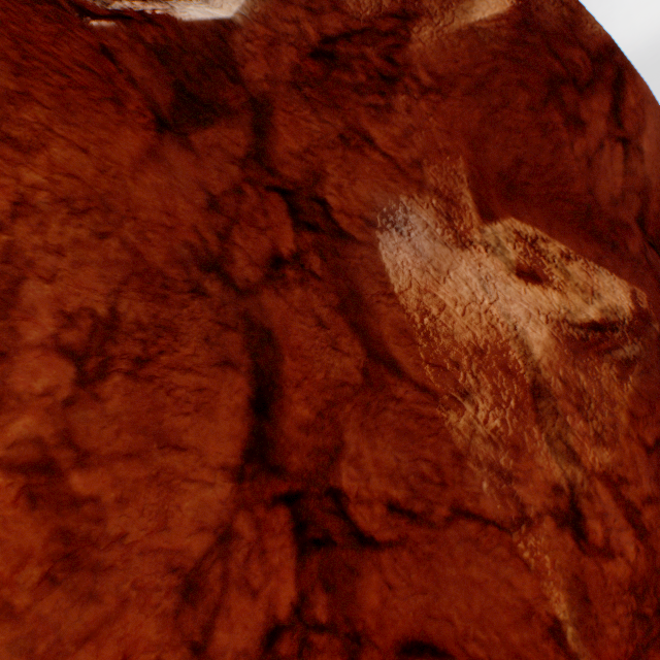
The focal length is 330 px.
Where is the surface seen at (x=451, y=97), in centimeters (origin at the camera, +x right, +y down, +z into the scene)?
(145, -279, 396)

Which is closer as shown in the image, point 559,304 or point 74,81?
point 74,81

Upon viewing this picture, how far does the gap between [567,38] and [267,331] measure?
5824 mm

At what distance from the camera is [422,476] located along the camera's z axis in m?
2.56

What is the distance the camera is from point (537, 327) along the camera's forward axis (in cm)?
309

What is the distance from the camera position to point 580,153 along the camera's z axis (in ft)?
14.2

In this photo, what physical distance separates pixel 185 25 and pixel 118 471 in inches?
142

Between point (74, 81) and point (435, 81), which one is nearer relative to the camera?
point (74, 81)

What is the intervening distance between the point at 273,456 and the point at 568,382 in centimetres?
267

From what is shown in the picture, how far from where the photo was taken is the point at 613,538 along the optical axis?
8.84 feet

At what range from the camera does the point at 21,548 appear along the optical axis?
1372 millimetres

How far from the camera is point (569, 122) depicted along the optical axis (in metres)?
4.30

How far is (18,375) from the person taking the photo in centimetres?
148

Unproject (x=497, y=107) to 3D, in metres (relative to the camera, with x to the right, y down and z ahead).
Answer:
(2.06, -2.73, 4.05)

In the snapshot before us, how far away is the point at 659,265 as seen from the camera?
4.50 m

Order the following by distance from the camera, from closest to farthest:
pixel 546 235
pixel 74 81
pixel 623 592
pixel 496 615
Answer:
pixel 74 81, pixel 496 615, pixel 623 592, pixel 546 235

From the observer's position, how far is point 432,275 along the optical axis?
307cm

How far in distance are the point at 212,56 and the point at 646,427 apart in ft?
17.5

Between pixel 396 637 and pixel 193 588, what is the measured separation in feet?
5.09

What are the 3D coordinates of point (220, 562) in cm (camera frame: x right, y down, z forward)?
(-61, 129, 183)

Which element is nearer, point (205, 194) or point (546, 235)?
point (205, 194)

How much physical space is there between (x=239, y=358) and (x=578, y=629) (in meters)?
3.18

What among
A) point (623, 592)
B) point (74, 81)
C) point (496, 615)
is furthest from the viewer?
point (623, 592)
